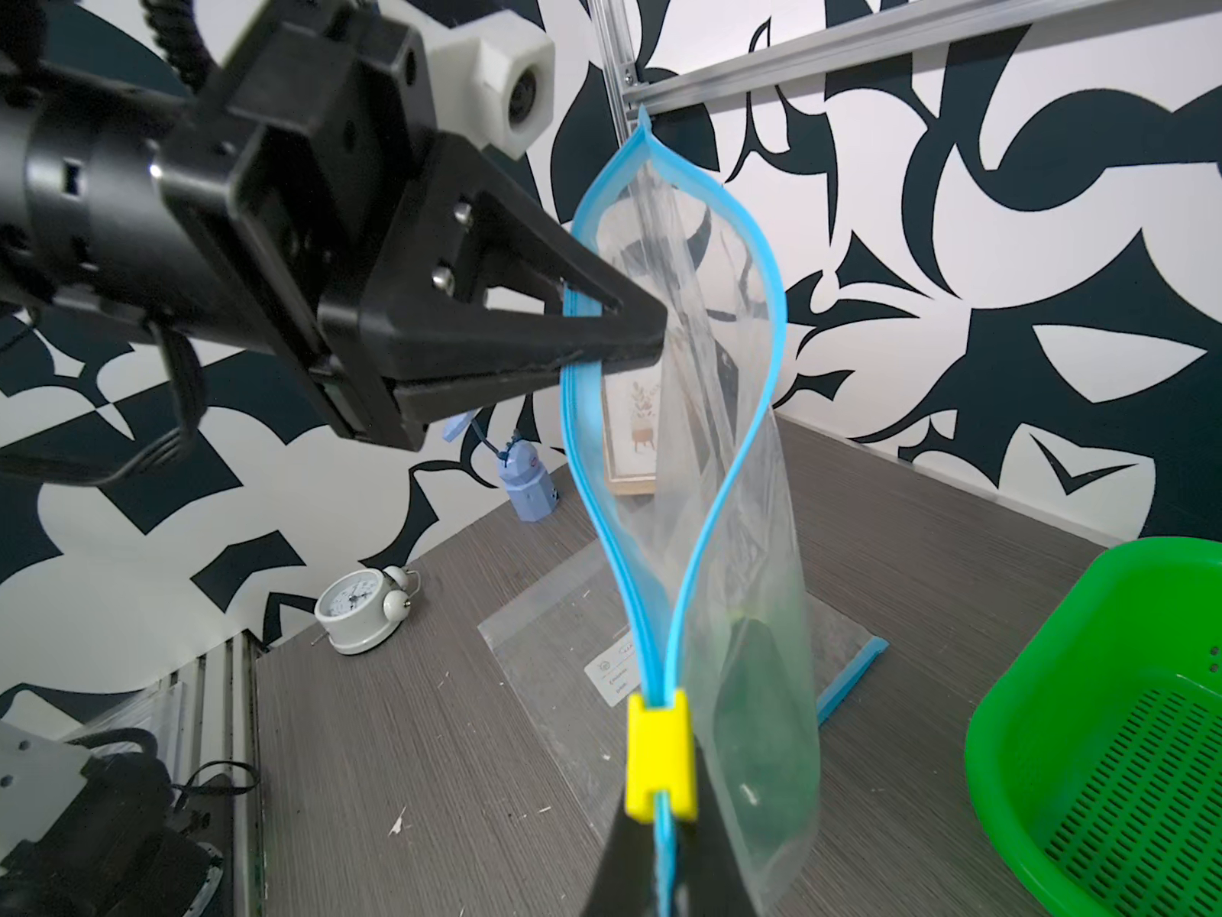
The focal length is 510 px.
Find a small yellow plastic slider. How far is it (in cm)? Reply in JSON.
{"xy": [662, 746], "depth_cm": 8.4}
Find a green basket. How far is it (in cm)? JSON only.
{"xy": [1201, 740], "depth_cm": 33.2}
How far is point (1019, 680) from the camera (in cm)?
30.0
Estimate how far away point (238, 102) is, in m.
0.102
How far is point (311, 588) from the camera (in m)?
0.696
